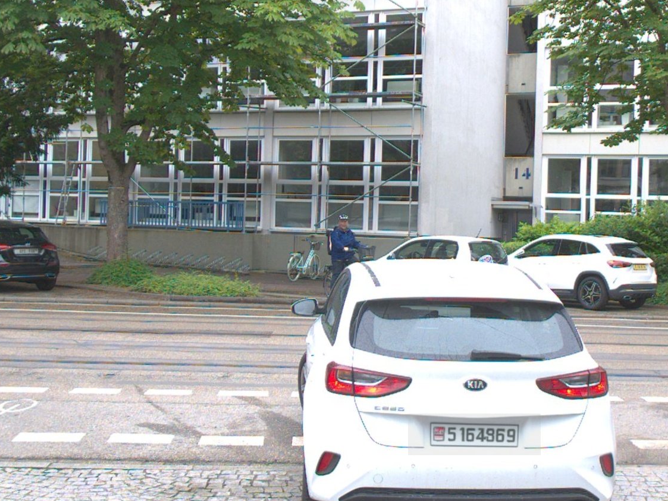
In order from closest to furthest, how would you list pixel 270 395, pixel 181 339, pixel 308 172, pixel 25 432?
pixel 25 432 < pixel 270 395 < pixel 181 339 < pixel 308 172

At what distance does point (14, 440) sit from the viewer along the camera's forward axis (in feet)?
25.0

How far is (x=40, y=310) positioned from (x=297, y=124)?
1539 cm

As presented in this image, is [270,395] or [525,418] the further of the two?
[270,395]

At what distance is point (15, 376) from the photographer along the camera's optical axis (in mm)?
10076

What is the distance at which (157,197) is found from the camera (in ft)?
110

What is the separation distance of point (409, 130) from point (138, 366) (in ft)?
64.6

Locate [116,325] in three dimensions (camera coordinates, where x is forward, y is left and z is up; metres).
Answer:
(14.68, 3.25, -1.07)

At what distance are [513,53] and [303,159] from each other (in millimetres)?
11258

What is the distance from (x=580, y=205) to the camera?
33.9 meters

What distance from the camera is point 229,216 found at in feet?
99.2

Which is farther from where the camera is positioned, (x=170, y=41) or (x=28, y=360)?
(x=170, y=41)

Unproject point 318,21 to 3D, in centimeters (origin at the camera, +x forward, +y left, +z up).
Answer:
(2094, 34, 477)

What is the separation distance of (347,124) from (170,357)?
1957 centimetres

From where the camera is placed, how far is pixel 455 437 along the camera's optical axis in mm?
4824

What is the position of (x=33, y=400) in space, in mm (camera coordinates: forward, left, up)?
(8958, 2734, -1299)

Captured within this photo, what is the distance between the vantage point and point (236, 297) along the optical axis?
64.1 ft

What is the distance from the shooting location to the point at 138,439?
25.1 ft

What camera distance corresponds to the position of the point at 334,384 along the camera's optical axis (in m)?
5.16

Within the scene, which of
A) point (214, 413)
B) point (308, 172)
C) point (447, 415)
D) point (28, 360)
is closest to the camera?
point (447, 415)

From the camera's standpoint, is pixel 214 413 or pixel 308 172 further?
pixel 308 172

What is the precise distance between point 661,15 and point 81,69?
15224 mm

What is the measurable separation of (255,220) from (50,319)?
53.8ft
